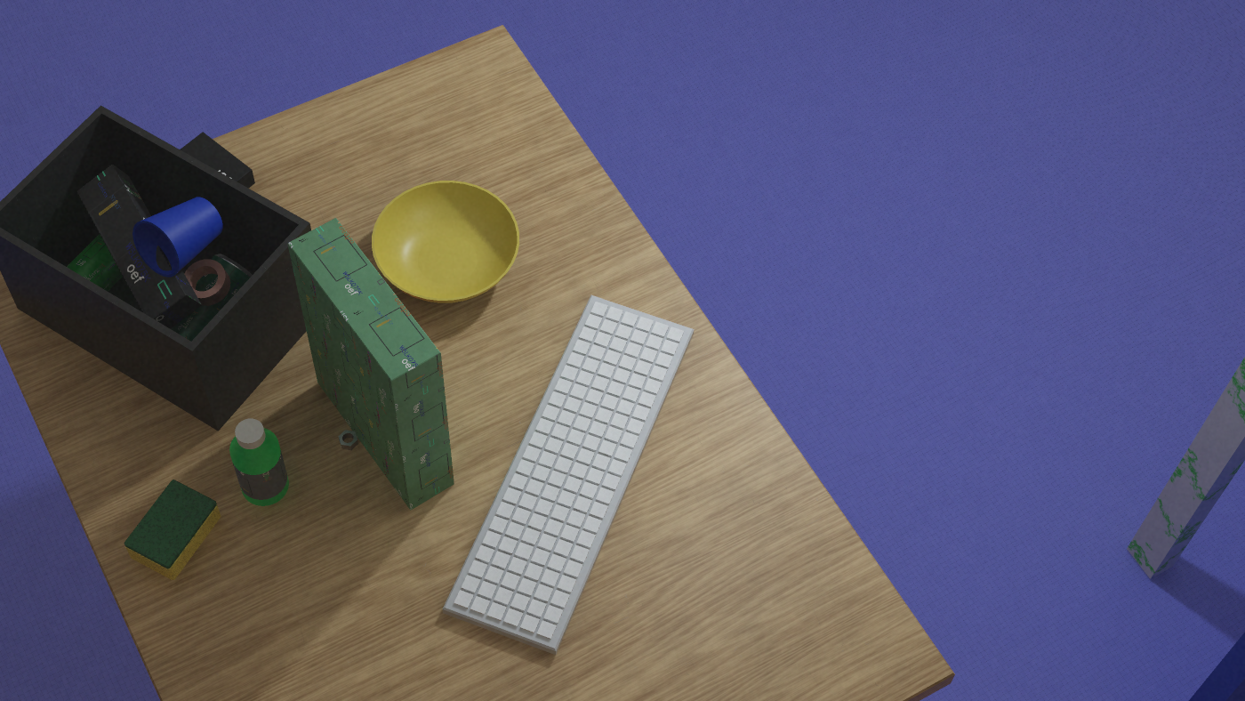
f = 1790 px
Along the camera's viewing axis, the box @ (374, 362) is 1.8 m out.
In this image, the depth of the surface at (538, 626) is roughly 1.9 m.
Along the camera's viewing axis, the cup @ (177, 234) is 1.9 m out.
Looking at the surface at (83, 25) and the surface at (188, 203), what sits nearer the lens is the surface at (188, 203).
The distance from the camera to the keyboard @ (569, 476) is 2.0 m.
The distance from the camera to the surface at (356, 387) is 1.9 m.
